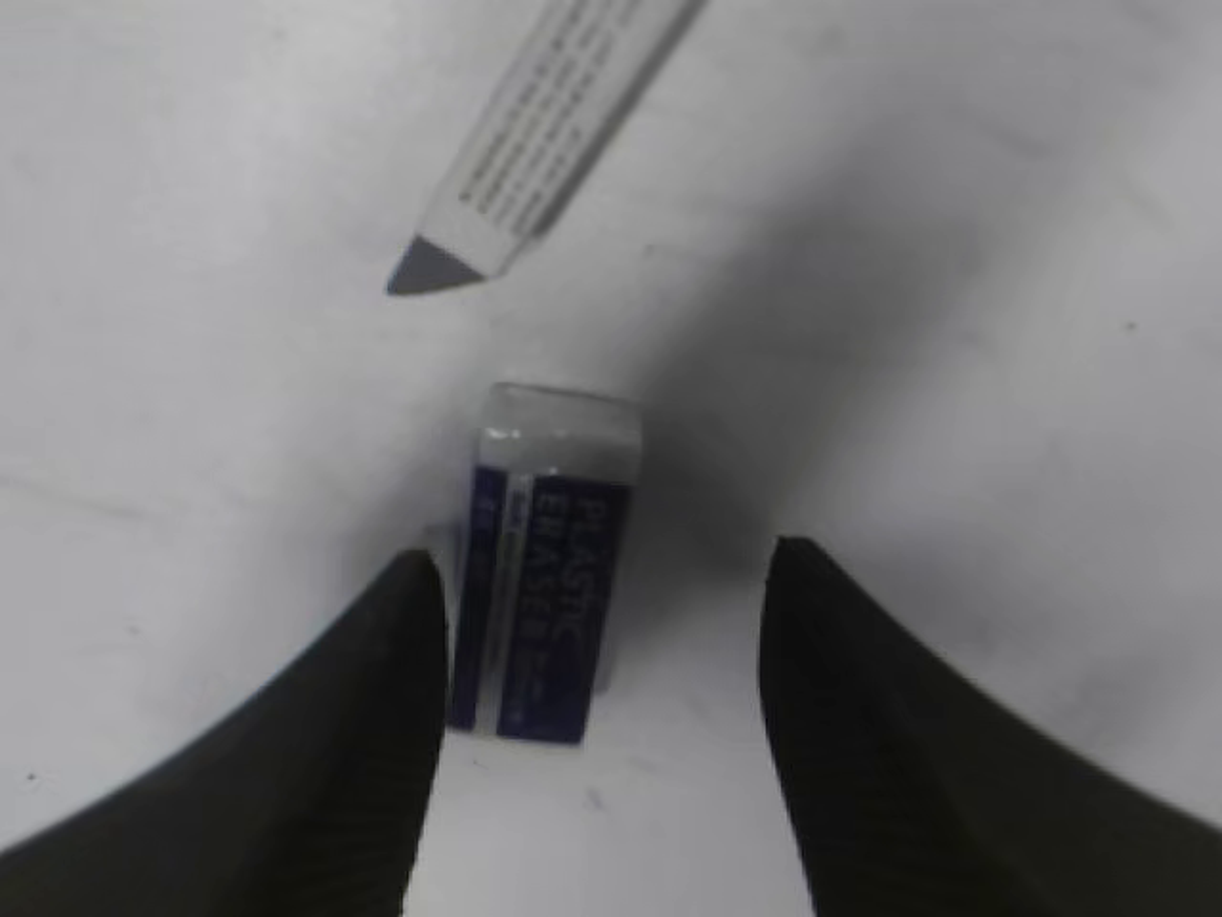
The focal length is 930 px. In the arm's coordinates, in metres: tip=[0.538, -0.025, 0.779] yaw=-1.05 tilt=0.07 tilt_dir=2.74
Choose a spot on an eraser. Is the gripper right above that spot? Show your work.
Eraser: pixel (543, 585)
Where the gripper would land: (606, 612)
Offset right in the image ≈ -0.008 m
Offset up in the image ≈ 0.004 m
Image right, in the arm's axes = (cos(yaw), sin(yaw)) = (cos(-1.05), sin(-1.05)) = (0.498, -0.867)
Image up, in the arm's axes = (-sin(yaw), cos(yaw)) = (0.867, 0.498)
Move = offset right × image right + offset up × image up = -0.008 × (0.498, -0.867) + 0.004 × (0.867, 0.498) = (-0.001, 0.009) m
Goal = tip + move = (0.538, -0.025) + (-0.001, 0.009) = (0.537, -0.016) m
Distance to move = √((-0.001)² + 0.009²) = 0.009 m
Lined up (within 0.02 m)? 0.009 < 0.02, so yes
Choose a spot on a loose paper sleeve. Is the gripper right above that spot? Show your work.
Loose paper sleeve: pixel (556, 125)
Where the gripper would land: (606, 612)
Offset right in the image ≈ -0.005 m
Offset up in the image ≈ 0.062 m
Image right, in the arm's axes = (cos(yaw), sin(yaw)) = (cos(-1.05), sin(-1.05)) = (0.498, -0.867)
Image up, in the arm's axes = (-sin(yaw), cos(yaw)) = (0.867, 0.498)
Move = offset right × image right + offset up × image up = -0.005 × (0.498, -0.867) + 0.062 × (0.867, 0.498) = (0.051, 0.035) m
Goal = tip + move = (0.538, -0.025) + (0.051, 0.035) = (0.589, 0.010) m
Distance to move = √(0.051² + 0.035²) = 0.062 m
Lined up (within 0.02 m)? 0.062 ≥ 0.02, so no
